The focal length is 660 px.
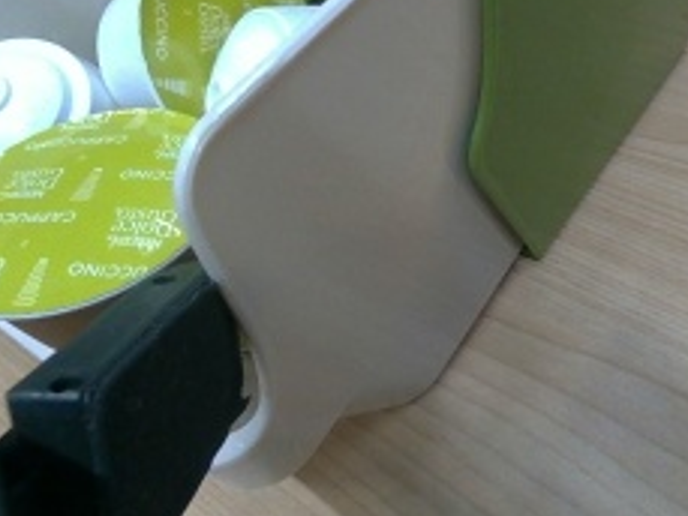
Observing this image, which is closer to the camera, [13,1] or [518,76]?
[518,76]

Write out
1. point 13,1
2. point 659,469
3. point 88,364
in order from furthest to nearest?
point 13,1 → point 659,469 → point 88,364

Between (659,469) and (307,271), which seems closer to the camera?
(307,271)

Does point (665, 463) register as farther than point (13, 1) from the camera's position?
No

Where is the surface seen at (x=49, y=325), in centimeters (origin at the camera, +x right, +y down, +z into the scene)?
(-4.1, 1.0, 10.0)

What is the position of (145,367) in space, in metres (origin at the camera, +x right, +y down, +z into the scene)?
(-0.020, 0.011, 0.070)

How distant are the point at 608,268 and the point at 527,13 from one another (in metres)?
0.09

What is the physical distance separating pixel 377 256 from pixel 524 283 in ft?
0.31

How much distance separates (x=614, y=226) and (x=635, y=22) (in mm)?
60

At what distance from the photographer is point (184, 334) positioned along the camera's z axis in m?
0.08

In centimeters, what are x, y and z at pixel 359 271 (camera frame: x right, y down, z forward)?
(0.3, 0.2, 10.3)

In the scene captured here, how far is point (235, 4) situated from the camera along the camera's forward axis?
0.15 meters

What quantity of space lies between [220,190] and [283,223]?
0.039 ft

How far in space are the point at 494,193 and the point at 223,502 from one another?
0.337 feet

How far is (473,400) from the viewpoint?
0.17 meters

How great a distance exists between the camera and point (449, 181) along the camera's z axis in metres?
0.12

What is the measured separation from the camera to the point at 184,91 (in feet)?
0.48

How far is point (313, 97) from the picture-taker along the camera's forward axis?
0.264ft

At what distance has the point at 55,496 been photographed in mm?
66

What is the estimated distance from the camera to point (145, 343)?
0.07 metres

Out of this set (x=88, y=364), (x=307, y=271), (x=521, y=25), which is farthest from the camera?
(x=521, y=25)

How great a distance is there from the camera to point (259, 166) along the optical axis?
7.9 cm

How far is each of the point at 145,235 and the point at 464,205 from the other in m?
0.06
